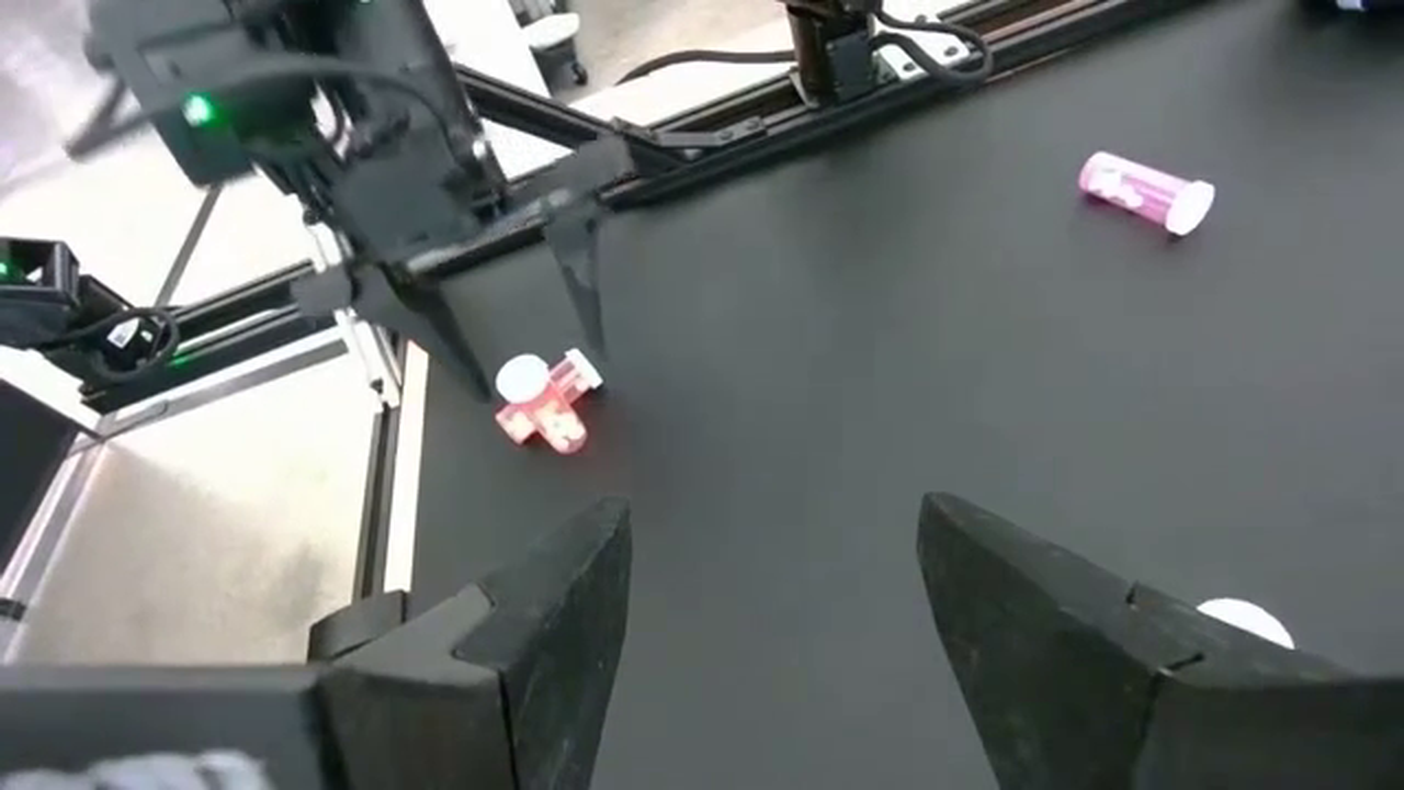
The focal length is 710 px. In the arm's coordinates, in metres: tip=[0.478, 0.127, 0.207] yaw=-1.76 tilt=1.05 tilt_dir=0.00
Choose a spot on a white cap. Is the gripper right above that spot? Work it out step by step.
White cap: pixel (523, 376)
Going straight down, the gripper lands at: (907, 775)
Gap right in the image ≈ -0.158 m
Gap up in the image ≈ 0.183 m
Image right, in the arm's axes = (cos(yaw), sin(yaw)) = (cos(-1.76), sin(-1.76)) = (-0.188, -0.982)
Image up, in the arm's axes = (-sin(yaw), cos(yaw)) = (0.982, -0.188)
Move = gap right × image right + gap up × image up = -0.158 × (-0.188, -0.982) + 0.183 × (0.982, -0.188) = (0.209, 0.121) m
Target = tip + move = (0.478, 0.127) + (0.209, 0.121) = (0.687, 0.248) m
Length of the move = √(0.209² + 0.121²) = 0.241 m
Lined up (within 0.02 m)? 0.241 ≥ 0.02, so no
